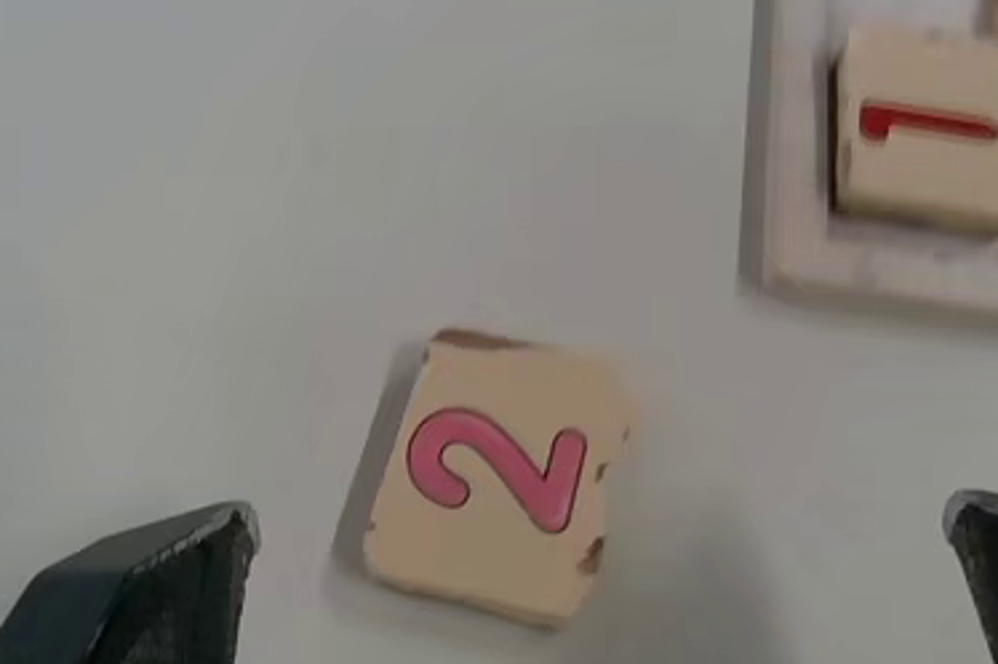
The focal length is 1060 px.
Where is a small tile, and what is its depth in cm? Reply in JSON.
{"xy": [492, 497], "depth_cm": 12.7}
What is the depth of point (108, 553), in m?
0.08
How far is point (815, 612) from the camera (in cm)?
12.4
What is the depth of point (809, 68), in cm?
16.9
